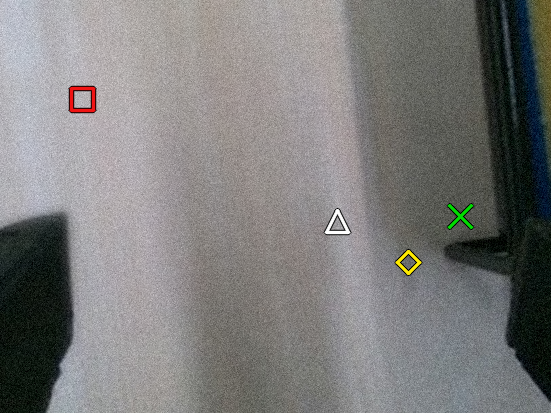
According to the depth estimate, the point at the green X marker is sixteen centimetres from the camera.
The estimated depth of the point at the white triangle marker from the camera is sixteen centimetres.
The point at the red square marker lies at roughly fifteen centimetres from the camera.
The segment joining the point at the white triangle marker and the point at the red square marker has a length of eight centimetres.
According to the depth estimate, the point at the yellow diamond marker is sixteen centimetres from the camera.
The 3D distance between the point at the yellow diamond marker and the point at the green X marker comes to two centimetres.
